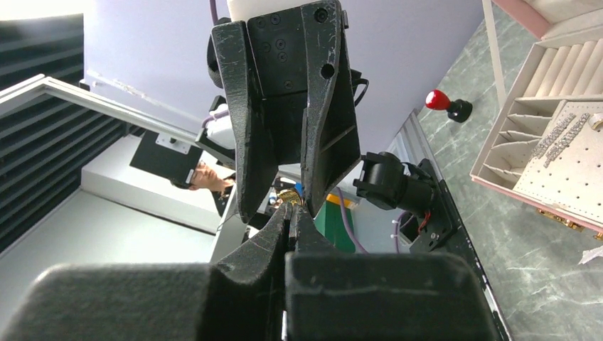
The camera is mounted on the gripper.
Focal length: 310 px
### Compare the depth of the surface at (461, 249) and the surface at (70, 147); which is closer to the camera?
surface at (461, 249)

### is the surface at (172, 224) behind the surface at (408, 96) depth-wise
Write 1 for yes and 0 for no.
1

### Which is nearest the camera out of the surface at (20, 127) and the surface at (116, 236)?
surface at (20, 127)

